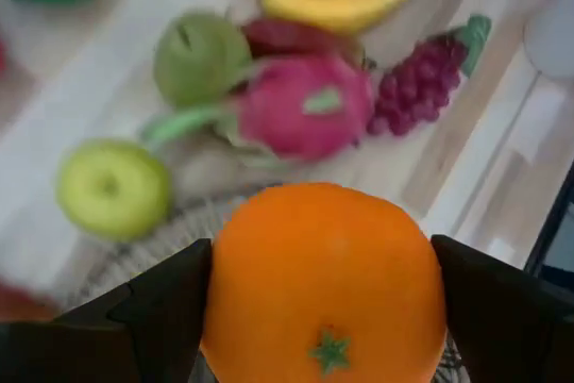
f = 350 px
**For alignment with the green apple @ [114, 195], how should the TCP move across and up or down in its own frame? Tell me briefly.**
Shift 12.5 cm to the left and 2.3 cm down.

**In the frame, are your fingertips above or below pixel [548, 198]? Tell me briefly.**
The fingertips appear below pixel [548, 198] in the frame.

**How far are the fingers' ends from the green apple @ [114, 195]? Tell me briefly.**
17.3 cm away.

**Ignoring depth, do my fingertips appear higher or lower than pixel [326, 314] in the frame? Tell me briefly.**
The fingertips are higher in the frame.

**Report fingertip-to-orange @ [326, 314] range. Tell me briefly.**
I estimate 3.0 cm.

